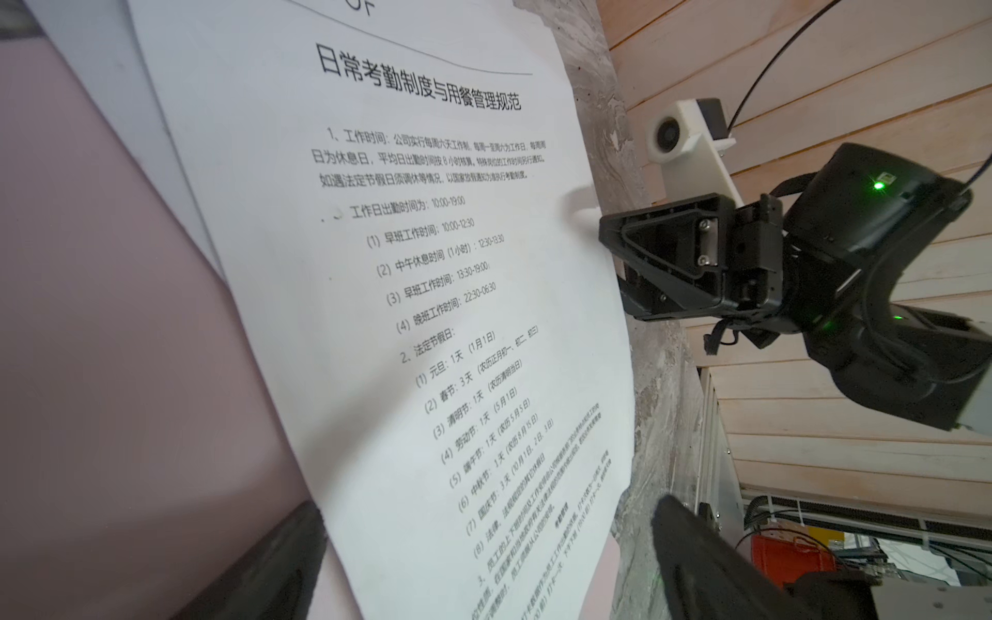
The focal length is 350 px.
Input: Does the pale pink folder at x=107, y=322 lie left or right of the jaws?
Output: left
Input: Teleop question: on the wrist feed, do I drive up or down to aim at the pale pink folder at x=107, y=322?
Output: up
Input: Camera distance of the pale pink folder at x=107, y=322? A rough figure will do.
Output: ~71 mm
